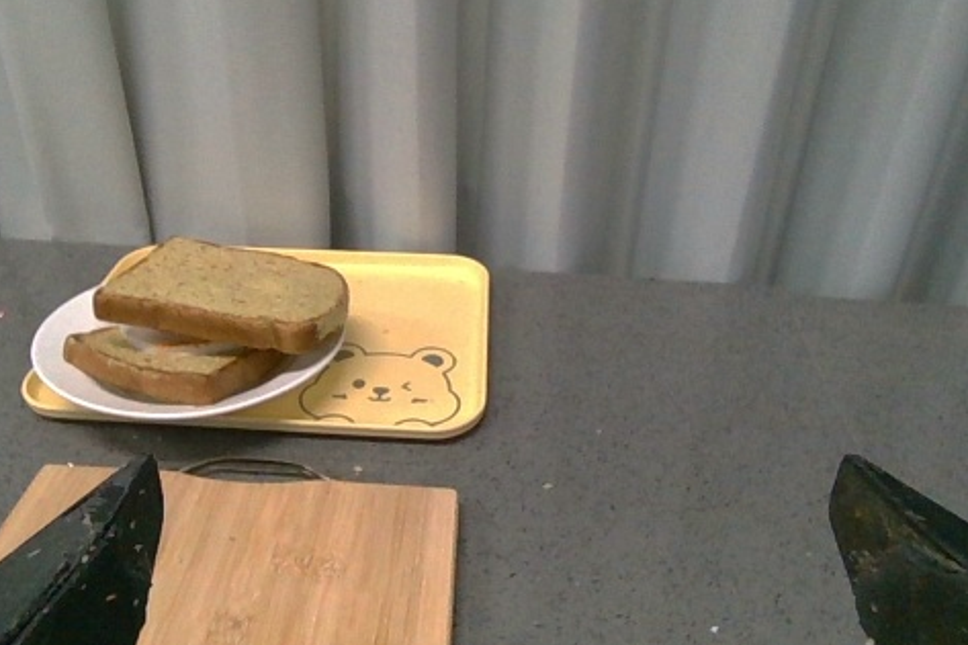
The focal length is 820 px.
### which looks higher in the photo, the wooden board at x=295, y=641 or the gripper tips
the gripper tips

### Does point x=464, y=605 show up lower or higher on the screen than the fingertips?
lower

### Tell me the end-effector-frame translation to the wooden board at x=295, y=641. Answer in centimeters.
6.2cm left, 25.3cm down and 16.5cm forward

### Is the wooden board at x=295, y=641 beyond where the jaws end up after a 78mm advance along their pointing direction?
yes

